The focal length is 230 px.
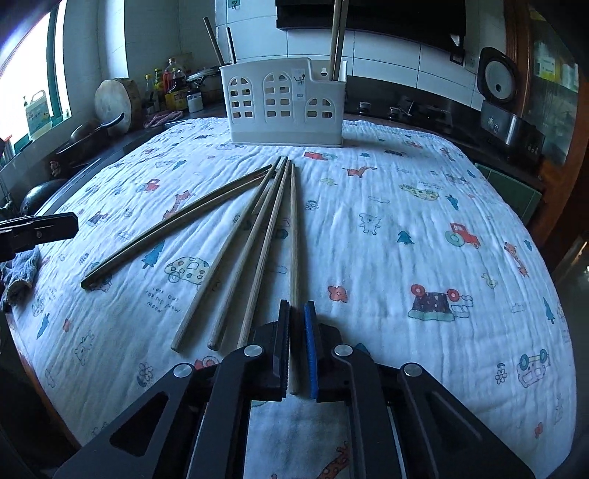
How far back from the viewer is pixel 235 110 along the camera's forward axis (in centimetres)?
30.8

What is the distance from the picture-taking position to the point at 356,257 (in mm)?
160

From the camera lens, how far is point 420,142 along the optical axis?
15.07 inches

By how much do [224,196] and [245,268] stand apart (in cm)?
10.0

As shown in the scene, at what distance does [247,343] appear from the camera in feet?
0.377

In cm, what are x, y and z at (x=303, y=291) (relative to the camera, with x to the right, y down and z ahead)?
(0.6, 2.5, 14.2)

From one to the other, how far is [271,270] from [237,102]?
0.296 meters

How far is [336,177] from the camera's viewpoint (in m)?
0.244

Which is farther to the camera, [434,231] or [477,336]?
[434,231]

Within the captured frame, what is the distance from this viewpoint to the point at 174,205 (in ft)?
0.720

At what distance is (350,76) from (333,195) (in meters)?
1.027

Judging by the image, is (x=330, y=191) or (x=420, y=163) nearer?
(x=330, y=191)

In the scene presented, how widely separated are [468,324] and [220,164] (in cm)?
32.7

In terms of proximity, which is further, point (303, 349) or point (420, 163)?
point (420, 163)

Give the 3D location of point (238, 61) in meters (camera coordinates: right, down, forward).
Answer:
(-0.299, -1.026, 0.882)

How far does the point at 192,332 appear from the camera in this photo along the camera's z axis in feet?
0.393

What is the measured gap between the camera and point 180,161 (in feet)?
1.004
